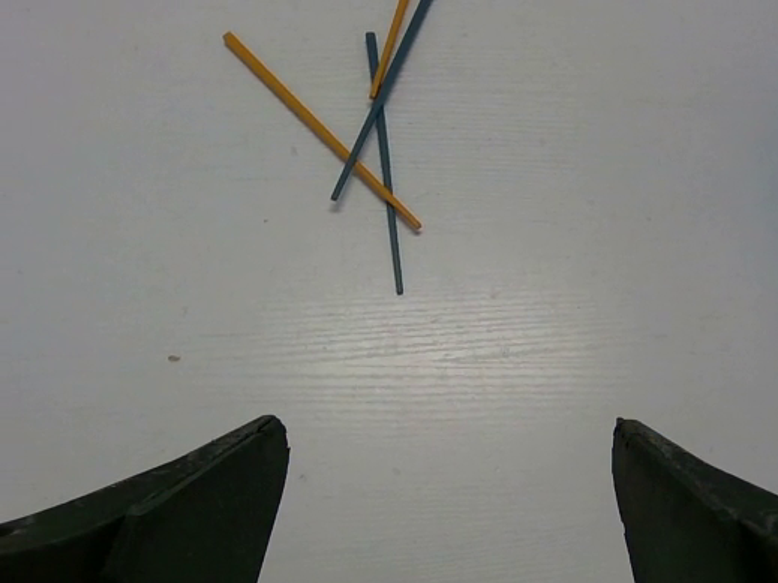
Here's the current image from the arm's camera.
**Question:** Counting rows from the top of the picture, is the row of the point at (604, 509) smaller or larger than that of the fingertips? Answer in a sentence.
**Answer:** The row number is larger for the point at (604, 509).

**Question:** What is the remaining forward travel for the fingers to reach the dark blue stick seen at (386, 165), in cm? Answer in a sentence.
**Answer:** The dark blue stick seen at (386, 165) lies ahead of the gripper tips, along the gripper axis, by 26.3 cm.

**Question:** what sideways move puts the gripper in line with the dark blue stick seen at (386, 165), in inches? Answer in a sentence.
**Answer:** To be in line with the dark blue stick seen at (386, 165), the fingertips should slide 2.0 in to the left.

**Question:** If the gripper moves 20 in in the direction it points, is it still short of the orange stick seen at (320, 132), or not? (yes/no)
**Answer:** No.

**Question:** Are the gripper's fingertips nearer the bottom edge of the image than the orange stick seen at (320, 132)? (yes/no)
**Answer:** Yes.

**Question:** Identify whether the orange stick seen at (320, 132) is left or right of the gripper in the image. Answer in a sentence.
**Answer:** To center on the orange stick seen at (320, 132), the arm must translate left.

